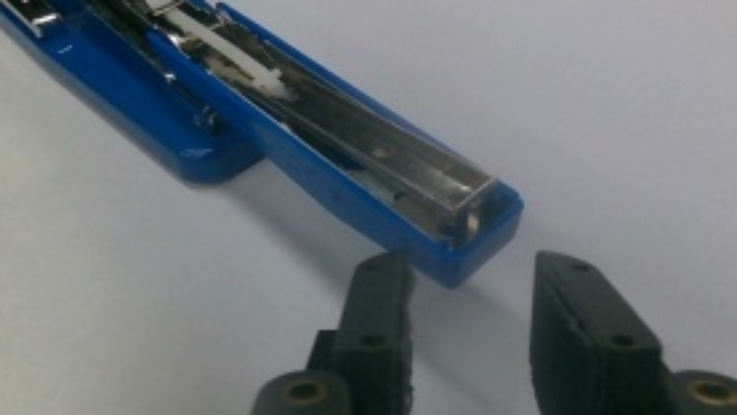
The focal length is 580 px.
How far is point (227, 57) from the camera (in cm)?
15.3
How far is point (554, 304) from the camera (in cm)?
8.7
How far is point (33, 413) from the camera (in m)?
0.127
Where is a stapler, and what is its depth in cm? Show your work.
Pixel: (206, 86)
Endpoints: (201, 181), (289, 45)
Apparent span = √((289 − 201)² + (181 − 45)²) = 162 px
Actual span ≈ 4.6 cm
Depth = focal length × actual span ÷ apparent span = 580 × 4.6 ÷ 162 = 16.5 cm
